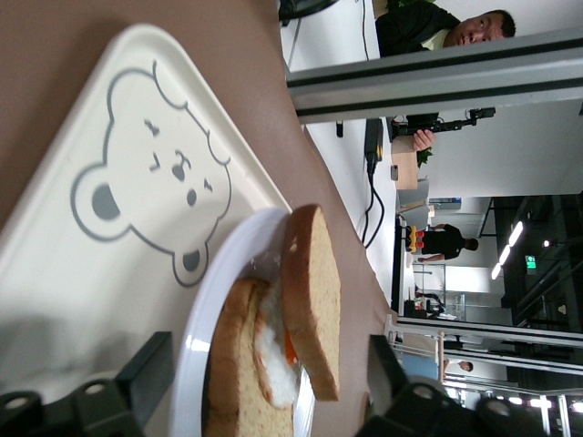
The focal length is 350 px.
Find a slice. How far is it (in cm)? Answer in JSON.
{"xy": [311, 279], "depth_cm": 22.7}
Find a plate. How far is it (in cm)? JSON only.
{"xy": [250, 252], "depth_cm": 22.5}
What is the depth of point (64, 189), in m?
0.14
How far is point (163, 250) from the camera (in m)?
0.20
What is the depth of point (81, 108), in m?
0.15
